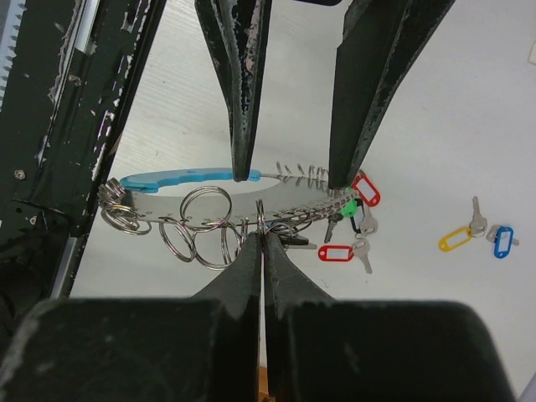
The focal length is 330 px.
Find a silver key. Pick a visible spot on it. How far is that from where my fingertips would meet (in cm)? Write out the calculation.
Where the fingertips would meet: at (263, 239), depth ≈ 14.9 cm
Silver key: at (369, 224), depth ≈ 42.8 cm
Ahead = object depth − fingertip depth = 42.8 − 14.9 = 27.9 cm
Right of the fingertips ≈ 13.5 cm
Down from the fingertips ≈ 1.2 cm
Total distance = √(ahead² + right² + down²) = √(27.9² + 13.5² + 1.2²) = 31.0 cm
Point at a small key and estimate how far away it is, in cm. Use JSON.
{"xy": [479, 224], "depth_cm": 44.6}
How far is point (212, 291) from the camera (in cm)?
8.3
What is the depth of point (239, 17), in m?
0.088
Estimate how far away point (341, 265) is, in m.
0.442
